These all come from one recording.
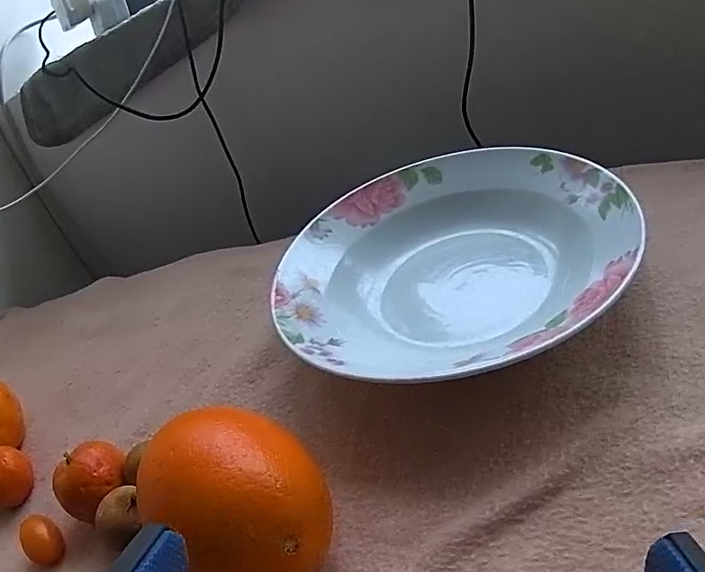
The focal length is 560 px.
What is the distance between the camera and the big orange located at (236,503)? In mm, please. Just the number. 150
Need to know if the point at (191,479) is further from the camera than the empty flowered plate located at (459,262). nope
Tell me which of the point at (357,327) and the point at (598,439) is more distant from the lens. point at (357,327)
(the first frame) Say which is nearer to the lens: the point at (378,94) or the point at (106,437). point at (106,437)
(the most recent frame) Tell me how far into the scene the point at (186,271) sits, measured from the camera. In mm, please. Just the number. 396
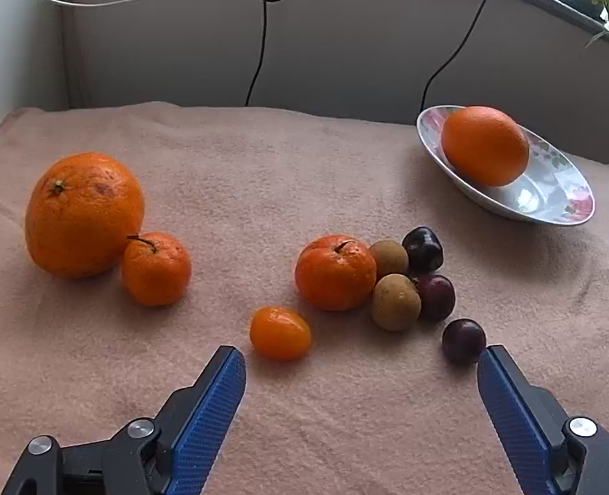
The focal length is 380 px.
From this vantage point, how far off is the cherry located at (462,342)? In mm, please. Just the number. 173
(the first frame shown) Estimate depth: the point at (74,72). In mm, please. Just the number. 481
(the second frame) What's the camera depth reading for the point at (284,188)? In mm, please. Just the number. 261
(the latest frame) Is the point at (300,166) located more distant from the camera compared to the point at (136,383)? yep
